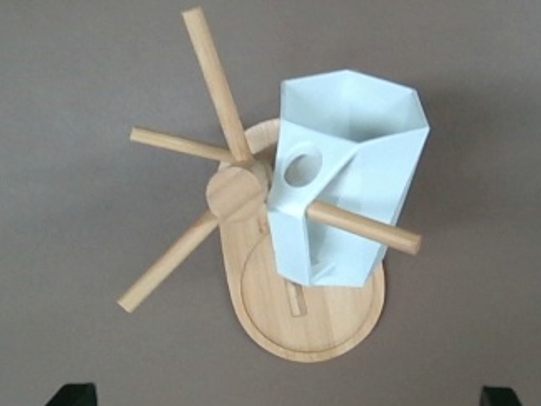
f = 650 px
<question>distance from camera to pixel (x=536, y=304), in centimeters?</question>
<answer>Around 56.7 centimeters.</answer>
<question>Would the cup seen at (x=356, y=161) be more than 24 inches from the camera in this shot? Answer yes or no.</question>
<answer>No.</answer>
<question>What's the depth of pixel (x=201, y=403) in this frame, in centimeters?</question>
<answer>Around 61.1 centimeters.</answer>
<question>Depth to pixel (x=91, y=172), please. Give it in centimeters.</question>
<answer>Around 59.2 centimeters.</answer>
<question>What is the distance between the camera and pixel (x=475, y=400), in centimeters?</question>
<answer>Around 58.5 centimeters.</answer>
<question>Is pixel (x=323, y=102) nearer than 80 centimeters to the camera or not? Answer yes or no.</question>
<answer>Yes.</answer>
